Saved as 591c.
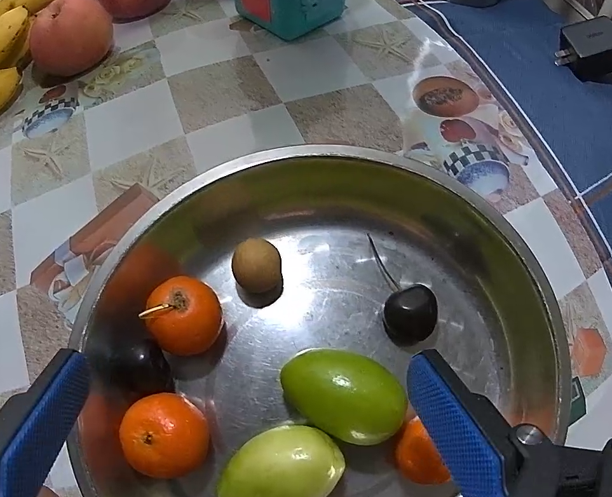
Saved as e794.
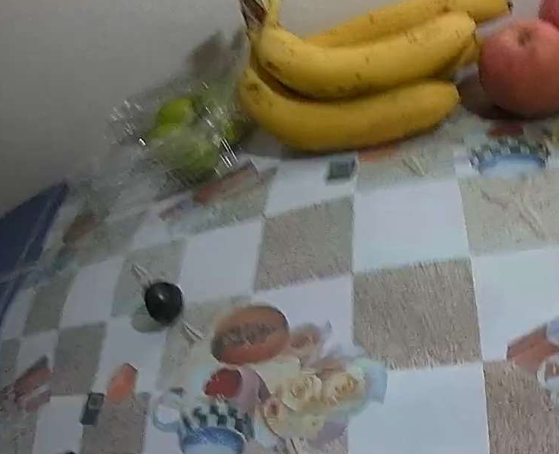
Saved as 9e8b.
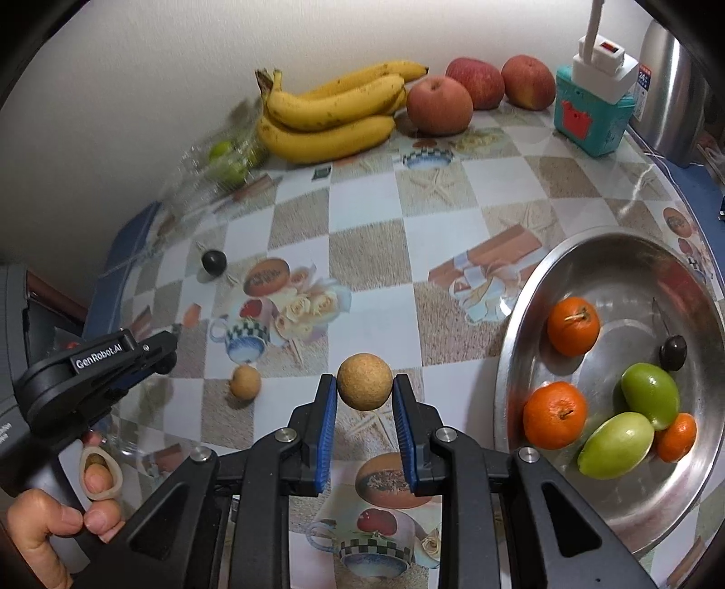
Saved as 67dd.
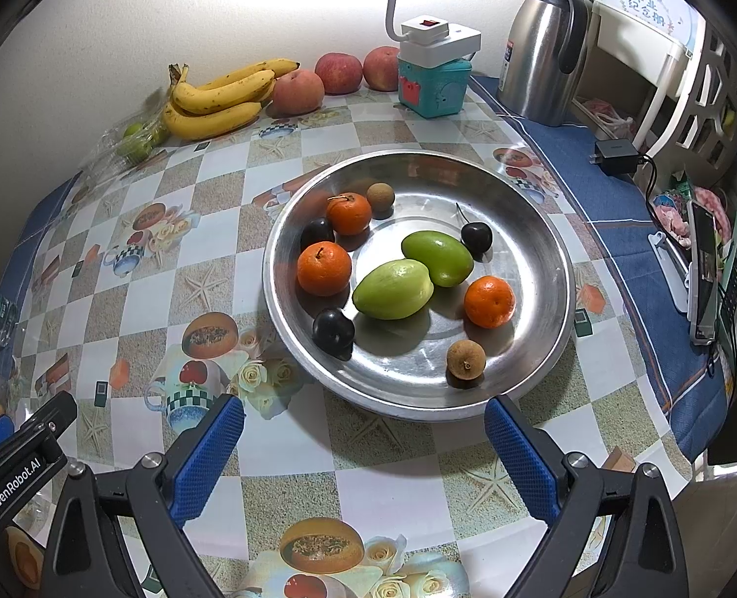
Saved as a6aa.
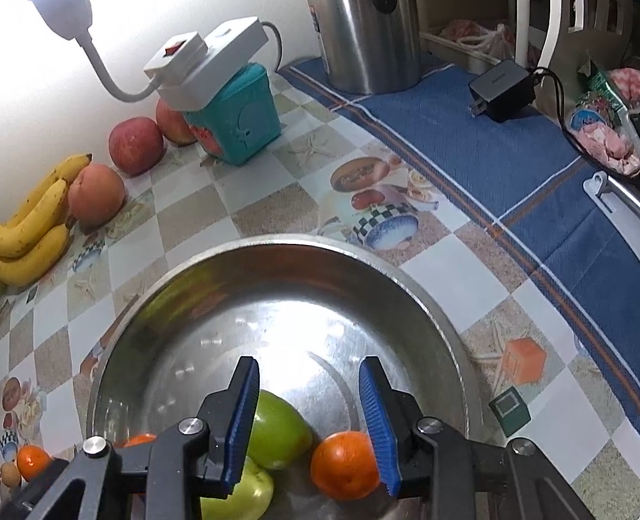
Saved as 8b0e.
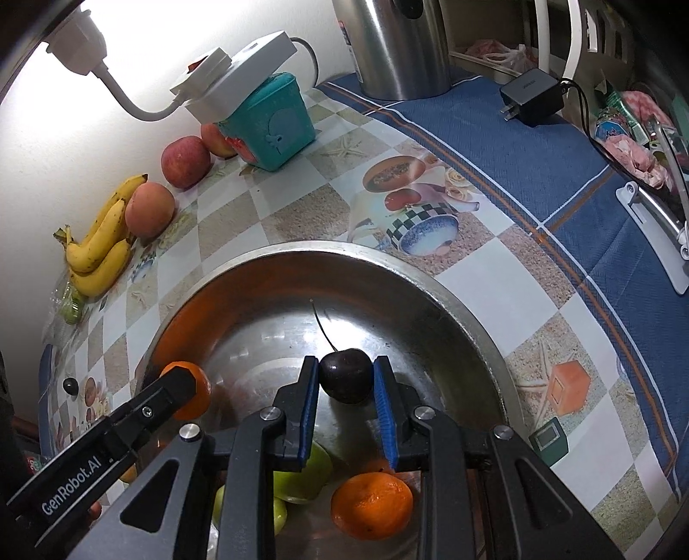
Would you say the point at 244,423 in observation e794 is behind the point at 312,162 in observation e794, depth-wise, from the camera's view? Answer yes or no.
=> No.
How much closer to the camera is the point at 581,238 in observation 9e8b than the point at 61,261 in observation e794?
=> 12.0 in.
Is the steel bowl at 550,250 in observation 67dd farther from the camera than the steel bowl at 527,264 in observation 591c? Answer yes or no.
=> Yes.
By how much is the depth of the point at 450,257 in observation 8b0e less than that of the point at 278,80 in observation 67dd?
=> 6.8 in.
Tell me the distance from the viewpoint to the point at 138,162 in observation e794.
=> 15.7 in.
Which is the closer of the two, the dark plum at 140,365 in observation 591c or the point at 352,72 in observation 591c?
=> The dark plum at 140,365 in observation 591c.
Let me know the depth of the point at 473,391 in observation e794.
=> 7.2 in.
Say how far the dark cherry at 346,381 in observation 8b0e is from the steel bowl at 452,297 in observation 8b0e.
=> 2.4 in.
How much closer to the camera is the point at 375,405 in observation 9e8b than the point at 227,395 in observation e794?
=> 5.0 in.
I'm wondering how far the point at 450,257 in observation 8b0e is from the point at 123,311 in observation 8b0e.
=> 13.4 in.
